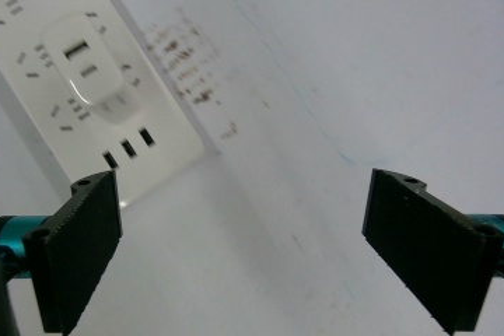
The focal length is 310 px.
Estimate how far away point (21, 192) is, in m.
0.224
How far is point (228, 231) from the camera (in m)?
0.226
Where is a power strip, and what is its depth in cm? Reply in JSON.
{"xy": [95, 97], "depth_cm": 19.9}
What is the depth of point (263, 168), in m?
0.228
